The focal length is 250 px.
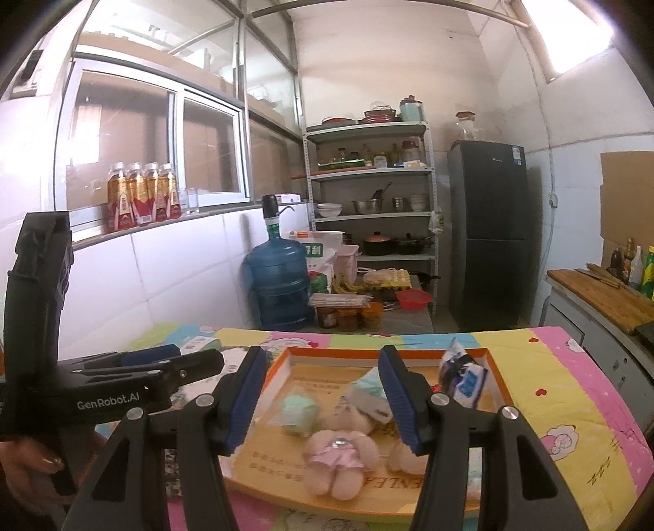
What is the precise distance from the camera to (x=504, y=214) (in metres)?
1.433

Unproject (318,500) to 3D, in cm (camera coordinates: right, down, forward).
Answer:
(-0.5, 19.0, 16.1)

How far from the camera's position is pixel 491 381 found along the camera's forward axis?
0.253 m

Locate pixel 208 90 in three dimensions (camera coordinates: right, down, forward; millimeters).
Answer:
(-517, -870, 776)

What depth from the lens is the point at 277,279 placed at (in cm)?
106.8

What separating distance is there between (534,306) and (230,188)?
2.393 metres

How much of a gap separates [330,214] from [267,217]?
3.428 ft

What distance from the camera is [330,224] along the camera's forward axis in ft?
7.100

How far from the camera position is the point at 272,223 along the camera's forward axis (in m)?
1.038

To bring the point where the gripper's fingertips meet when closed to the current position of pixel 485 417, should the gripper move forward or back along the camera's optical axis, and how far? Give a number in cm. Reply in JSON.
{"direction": "back", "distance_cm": 6.2}

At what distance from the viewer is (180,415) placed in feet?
0.212

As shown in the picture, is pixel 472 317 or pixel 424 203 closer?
pixel 472 317

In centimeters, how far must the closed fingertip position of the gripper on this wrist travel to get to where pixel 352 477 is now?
13.1

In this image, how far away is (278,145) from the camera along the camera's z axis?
5.708ft

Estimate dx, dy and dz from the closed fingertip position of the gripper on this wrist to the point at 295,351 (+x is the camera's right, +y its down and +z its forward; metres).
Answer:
(-0.045, 0.063, 0.237)

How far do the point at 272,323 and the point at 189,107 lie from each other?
107.3 cm

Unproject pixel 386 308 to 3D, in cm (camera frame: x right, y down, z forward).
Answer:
(30.1, 11.2, 120.2)

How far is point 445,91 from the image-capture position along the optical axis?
162.2cm

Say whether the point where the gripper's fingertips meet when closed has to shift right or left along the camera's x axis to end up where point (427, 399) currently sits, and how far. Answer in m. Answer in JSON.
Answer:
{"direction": "right", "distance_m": 0.035}

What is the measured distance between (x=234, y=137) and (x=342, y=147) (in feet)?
3.939

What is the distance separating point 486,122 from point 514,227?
1127mm

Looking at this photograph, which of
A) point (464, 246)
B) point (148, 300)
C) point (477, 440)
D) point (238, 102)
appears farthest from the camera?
point (464, 246)

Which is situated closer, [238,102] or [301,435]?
[301,435]

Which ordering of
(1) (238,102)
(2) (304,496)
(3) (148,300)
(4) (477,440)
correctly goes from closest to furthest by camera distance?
(4) (477,440), (2) (304,496), (3) (148,300), (1) (238,102)

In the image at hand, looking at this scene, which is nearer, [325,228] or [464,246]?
[464,246]

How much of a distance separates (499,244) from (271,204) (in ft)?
5.237

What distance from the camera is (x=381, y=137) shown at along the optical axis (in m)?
1.914
